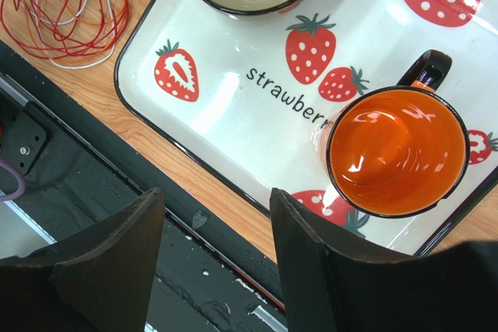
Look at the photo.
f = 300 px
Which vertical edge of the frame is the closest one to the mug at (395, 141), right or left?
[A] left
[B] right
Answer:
[B] right
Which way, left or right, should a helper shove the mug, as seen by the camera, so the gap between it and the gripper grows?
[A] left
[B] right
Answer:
[B] right
